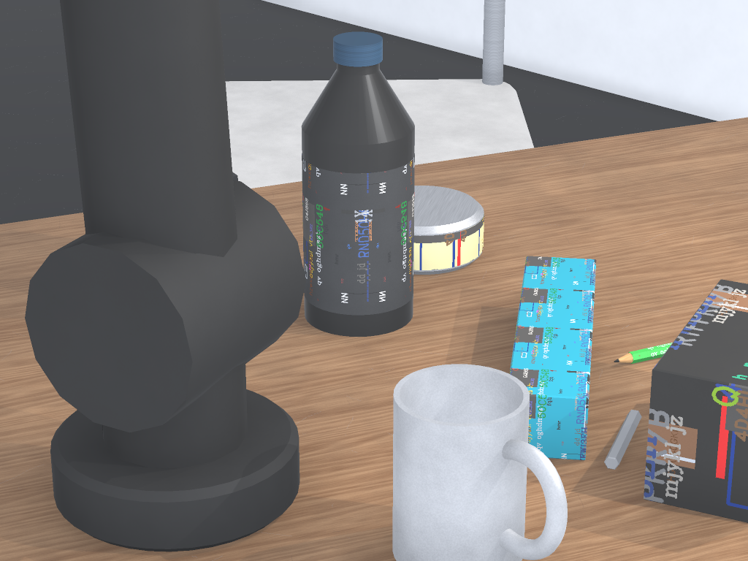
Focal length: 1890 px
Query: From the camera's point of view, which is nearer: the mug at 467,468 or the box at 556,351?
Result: mug
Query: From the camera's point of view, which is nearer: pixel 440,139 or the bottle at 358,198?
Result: bottle at 358,198
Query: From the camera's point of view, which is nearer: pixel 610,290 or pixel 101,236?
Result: pixel 101,236
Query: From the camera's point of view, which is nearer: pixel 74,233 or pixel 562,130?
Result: pixel 74,233
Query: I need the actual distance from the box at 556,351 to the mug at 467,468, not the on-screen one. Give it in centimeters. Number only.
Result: 19.3
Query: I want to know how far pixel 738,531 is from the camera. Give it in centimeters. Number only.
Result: 96.9
